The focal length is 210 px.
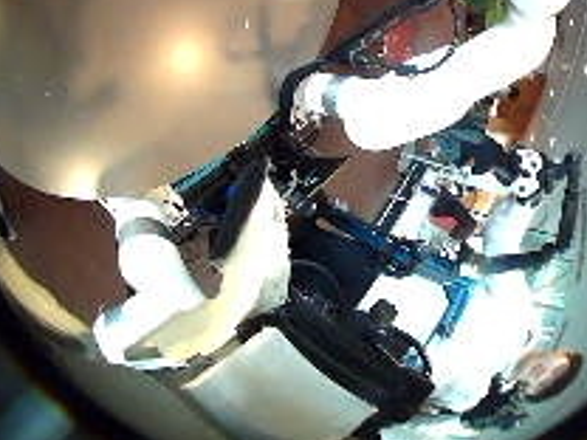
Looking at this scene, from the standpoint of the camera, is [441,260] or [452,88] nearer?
[452,88]

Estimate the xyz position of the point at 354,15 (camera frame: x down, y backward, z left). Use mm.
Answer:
(-1492, -1044, -417)

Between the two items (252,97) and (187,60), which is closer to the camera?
(187,60)

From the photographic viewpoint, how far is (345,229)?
0.830 metres

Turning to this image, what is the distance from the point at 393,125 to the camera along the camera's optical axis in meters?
0.294

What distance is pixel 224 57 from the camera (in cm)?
27.4

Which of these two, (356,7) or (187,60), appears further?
(356,7)

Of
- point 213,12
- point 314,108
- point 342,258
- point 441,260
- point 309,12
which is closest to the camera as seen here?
point 213,12

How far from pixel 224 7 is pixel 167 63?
0.418 ft

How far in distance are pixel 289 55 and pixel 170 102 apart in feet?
0.785

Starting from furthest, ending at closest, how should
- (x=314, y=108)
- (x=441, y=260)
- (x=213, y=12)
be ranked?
(x=441, y=260) → (x=314, y=108) → (x=213, y=12)

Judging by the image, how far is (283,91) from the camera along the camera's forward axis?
1.174 ft

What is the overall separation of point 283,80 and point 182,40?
0.651ft

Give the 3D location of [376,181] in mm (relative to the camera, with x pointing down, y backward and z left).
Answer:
(-450, -2769, -1098)

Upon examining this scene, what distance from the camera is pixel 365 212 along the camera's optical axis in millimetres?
2993

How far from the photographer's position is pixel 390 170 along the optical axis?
9.642 ft

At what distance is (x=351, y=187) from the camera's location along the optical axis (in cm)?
237.7

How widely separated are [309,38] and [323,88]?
116 millimetres

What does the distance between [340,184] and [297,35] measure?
6.385 feet

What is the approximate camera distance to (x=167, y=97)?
271 mm

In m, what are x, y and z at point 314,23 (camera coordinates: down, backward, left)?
(-0.387, -0.308, -0.026)

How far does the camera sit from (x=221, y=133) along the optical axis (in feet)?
1.183

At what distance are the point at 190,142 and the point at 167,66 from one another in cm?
12.8
